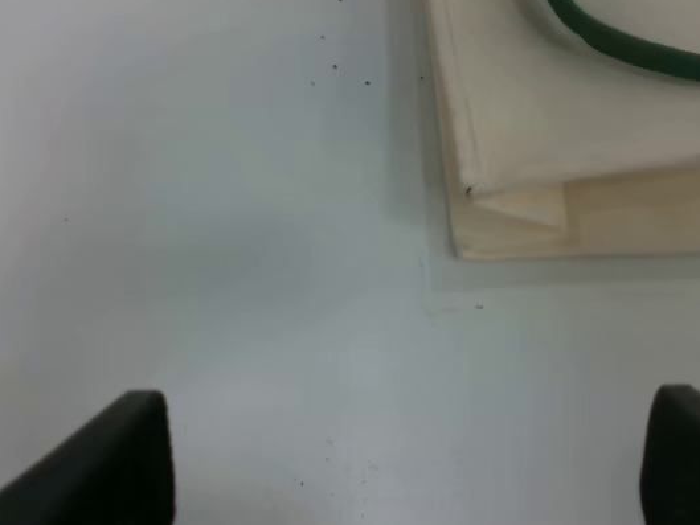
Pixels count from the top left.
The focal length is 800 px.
Prompt: Which is further into the scene, the spot at (570, 405) or the spot at (416, 102)?
Response: the spot at (416, 102)

Prompt: What distance separates the spot at (570, 250) from the camera, in millimetres? A rough figure will do.
Response: 393 millimetres

Prompt: Depth of the spot at (352, 352) from the viewer, in millimetres? A rough figure will do.
Response: 371 millimetres

Prompt: What is the distance between the camera and the spot at (172, 287), in millimetres? A rough figure will do.
Response: 389 millimetres

